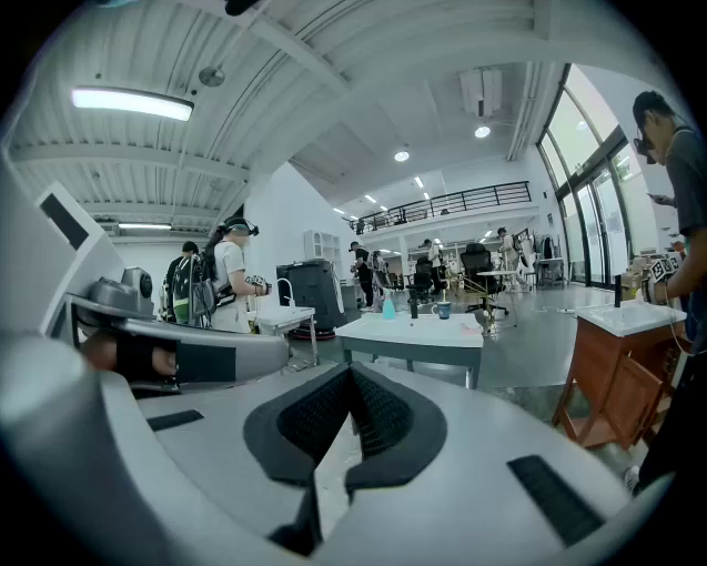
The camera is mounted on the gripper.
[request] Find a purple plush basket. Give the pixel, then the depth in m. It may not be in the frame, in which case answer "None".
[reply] None
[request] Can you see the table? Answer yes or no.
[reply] yes
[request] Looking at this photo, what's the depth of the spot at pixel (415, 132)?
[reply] I'd estimate 4.43 meters.
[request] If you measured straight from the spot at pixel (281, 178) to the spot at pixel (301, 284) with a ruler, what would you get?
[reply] Around 2.56 meters, point to point.
